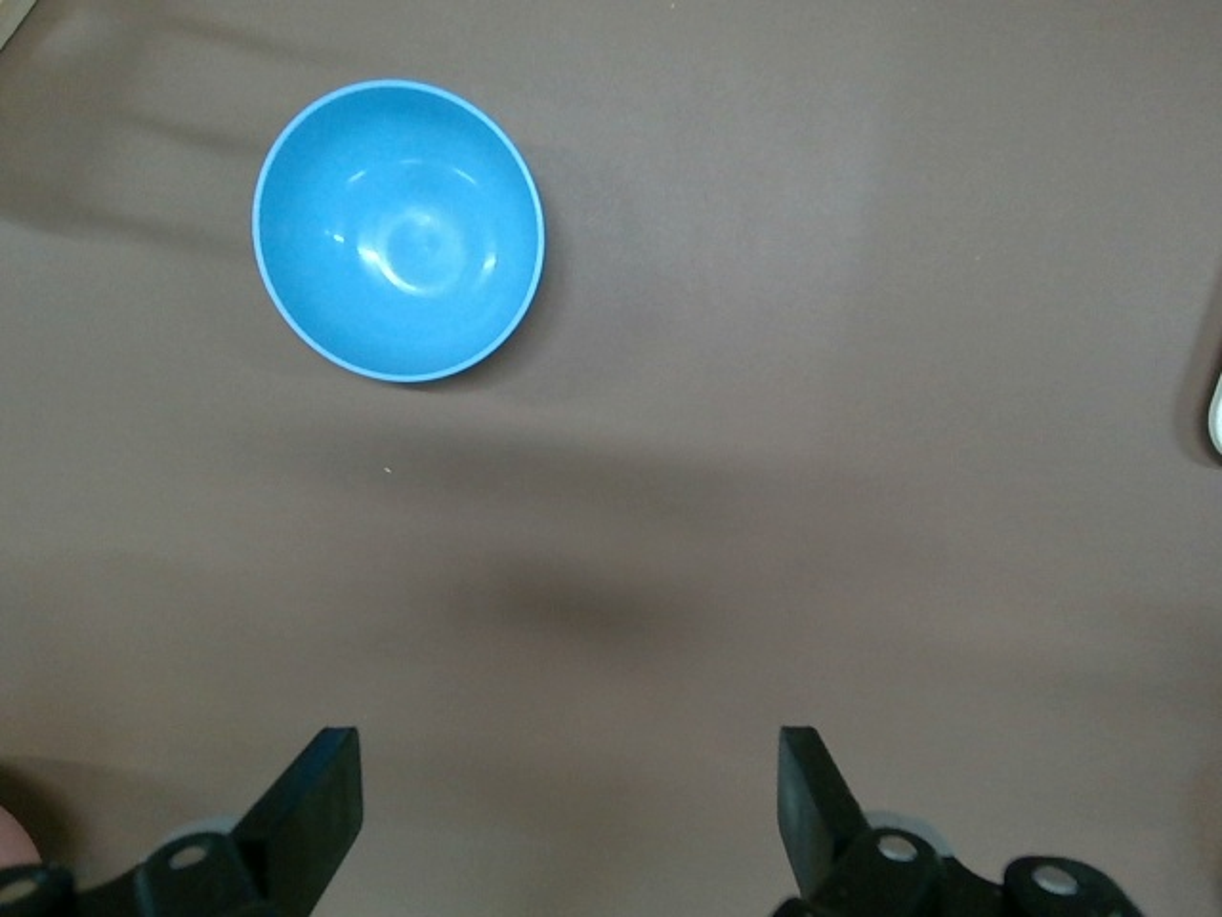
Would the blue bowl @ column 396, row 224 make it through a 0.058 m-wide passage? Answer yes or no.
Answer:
no
